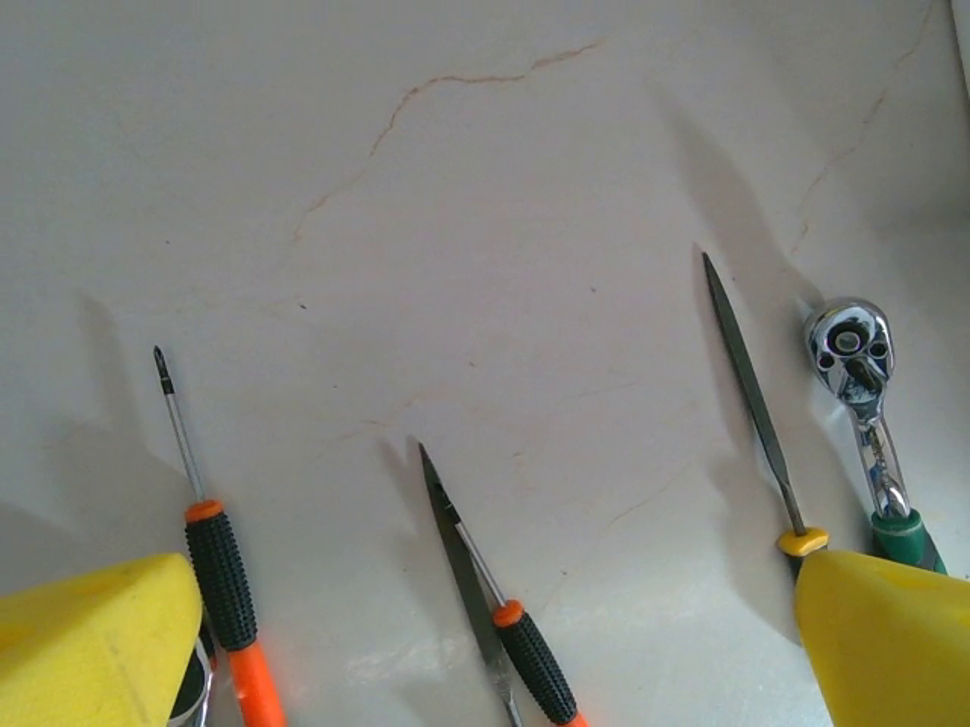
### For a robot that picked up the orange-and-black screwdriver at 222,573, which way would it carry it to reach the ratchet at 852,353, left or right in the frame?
Right.

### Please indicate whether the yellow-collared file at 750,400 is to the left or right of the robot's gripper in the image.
Right.

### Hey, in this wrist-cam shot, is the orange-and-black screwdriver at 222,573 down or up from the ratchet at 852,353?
Down.

